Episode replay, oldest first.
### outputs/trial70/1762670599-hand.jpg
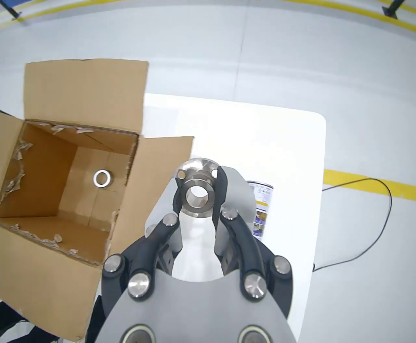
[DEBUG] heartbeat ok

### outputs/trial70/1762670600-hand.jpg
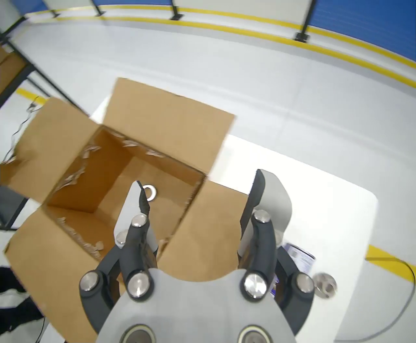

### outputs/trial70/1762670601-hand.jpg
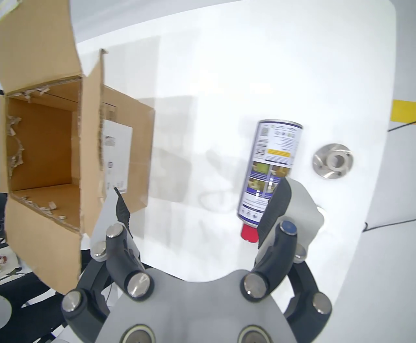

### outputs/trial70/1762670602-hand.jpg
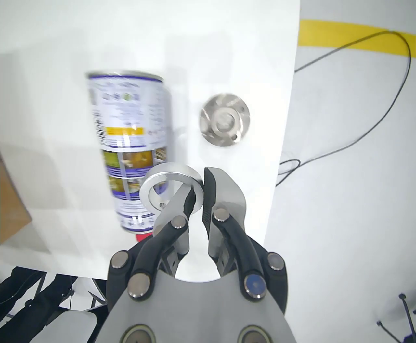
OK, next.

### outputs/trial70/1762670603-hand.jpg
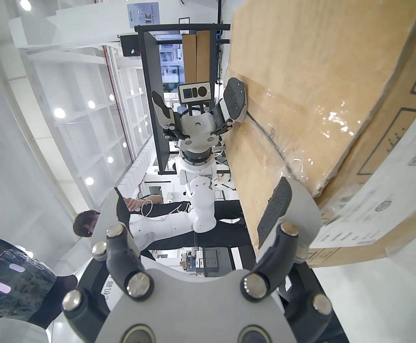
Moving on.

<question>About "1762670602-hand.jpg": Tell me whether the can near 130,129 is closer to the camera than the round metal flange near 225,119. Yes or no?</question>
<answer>yes</answer>
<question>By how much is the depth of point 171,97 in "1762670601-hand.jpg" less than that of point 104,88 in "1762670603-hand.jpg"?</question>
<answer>457.9 centimetres</answer>
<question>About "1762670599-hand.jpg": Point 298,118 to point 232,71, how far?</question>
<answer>about 97.0 centimetres</answer>
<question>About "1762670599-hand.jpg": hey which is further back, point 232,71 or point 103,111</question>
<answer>point 232,71</answer>
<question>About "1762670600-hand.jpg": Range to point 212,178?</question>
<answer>about 45.9 centimetres</answer>
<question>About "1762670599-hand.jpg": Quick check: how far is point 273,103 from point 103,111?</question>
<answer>about 108.4 centimetres</answer>
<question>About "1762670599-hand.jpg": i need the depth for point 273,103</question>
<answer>about 107.3 centimetres</answer>
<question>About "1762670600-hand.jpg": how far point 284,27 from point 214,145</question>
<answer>about 212.1 centimetres</answer>
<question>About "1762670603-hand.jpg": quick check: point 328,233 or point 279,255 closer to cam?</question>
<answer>point 279,255</answer>
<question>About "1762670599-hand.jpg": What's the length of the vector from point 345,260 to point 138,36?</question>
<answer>about 224.6 centimetres</answer>
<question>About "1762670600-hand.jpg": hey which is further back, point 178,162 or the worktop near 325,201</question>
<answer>the worktop near 325,201</answer>
